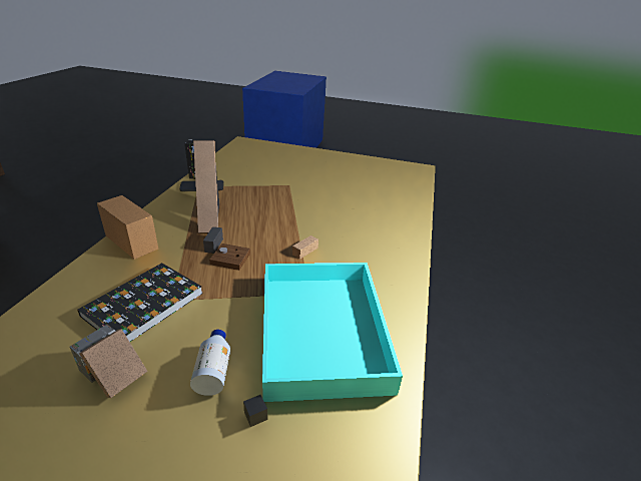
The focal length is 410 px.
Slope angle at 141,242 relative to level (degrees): 90
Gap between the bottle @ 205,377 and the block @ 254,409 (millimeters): 51
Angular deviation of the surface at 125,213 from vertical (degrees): 90
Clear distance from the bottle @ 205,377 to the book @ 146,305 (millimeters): 133
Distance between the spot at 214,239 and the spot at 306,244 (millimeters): 244
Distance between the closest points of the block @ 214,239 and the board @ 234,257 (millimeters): 10
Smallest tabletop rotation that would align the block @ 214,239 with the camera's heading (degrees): 5
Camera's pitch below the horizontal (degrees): 33
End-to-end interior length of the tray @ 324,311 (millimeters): 322
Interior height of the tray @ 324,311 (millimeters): 48
